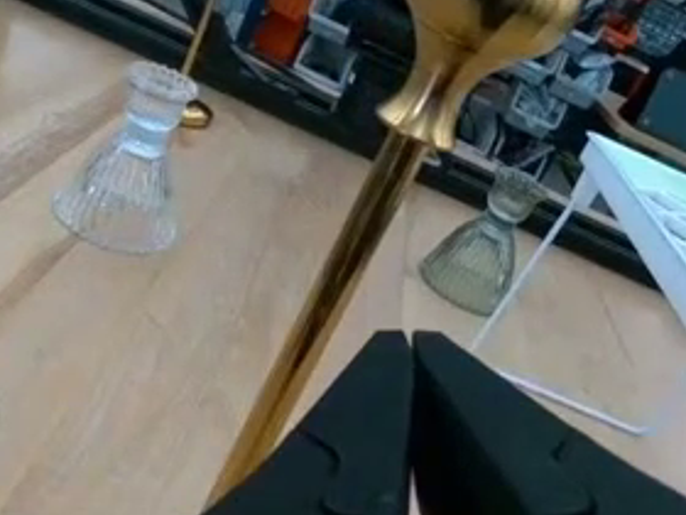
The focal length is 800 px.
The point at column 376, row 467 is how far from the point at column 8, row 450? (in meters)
The vector from the point at column 8, row 450 to the point at column 376, row 467 has a length of 0.26 m.
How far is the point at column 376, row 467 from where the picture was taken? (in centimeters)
Looking through the camera, the point at column 376, row 467 is about 7 cm away.
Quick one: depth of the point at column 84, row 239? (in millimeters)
The point at column 84, row 239 lies at roughly 424 mm from the camera.
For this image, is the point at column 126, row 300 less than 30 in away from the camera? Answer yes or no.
yes
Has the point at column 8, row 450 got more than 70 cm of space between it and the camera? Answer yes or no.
no
